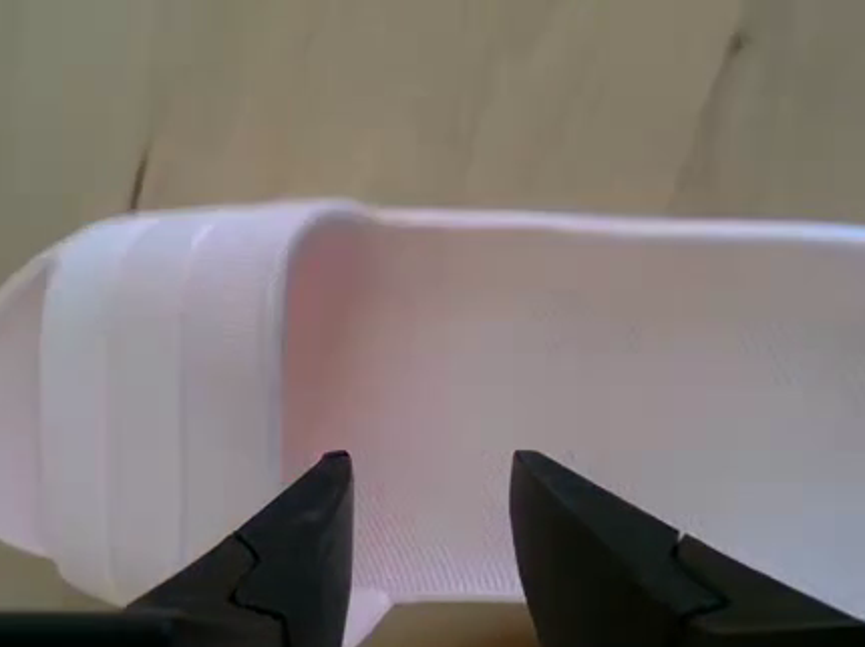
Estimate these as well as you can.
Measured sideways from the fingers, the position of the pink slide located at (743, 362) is 7.8 cm right.
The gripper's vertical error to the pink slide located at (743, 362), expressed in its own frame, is 0.6 cm up.
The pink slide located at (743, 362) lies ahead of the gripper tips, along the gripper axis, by 4.3 cm.
